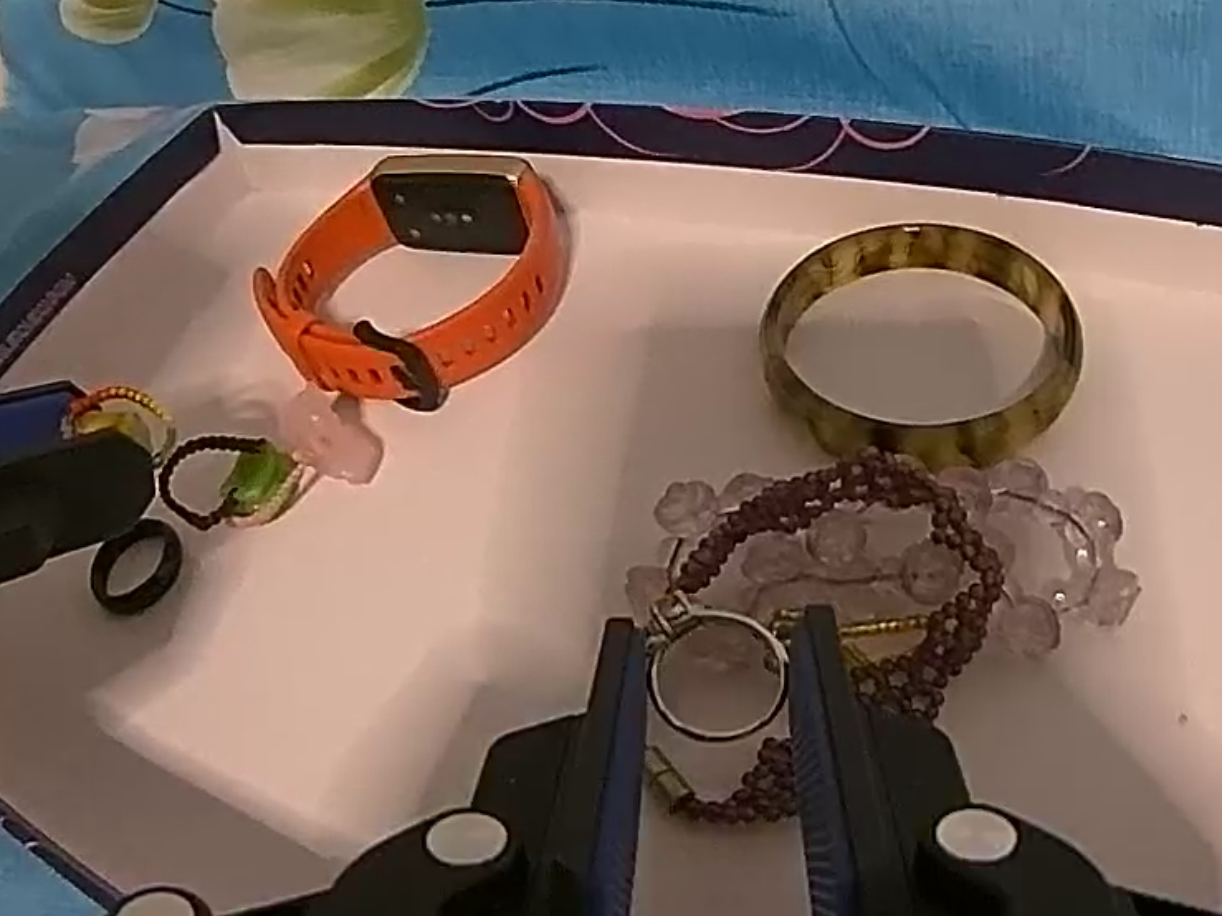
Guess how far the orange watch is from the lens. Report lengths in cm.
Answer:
23.0 centimeters
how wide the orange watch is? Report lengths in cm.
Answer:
6.7 centimeters
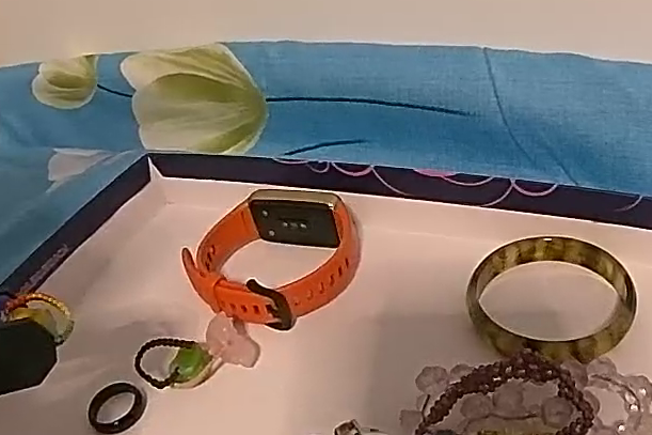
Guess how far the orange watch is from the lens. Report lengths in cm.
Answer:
27.8 centimeters
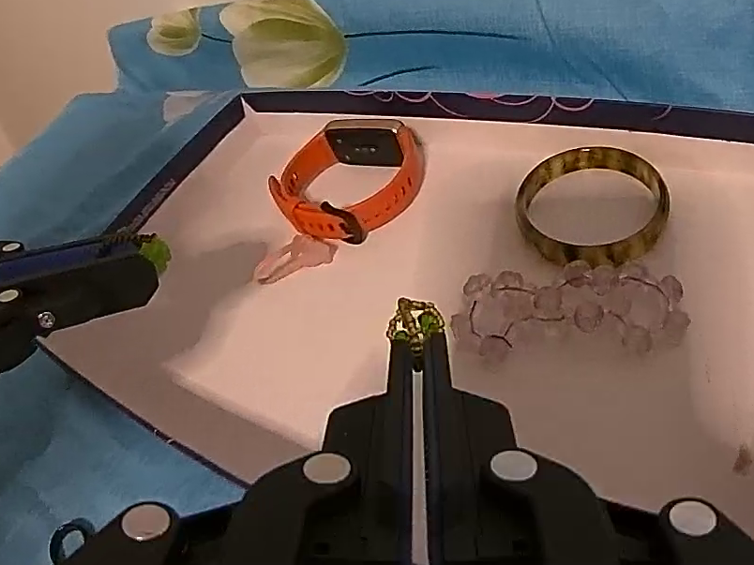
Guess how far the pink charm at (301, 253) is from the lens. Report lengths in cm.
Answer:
24.4 centimeters
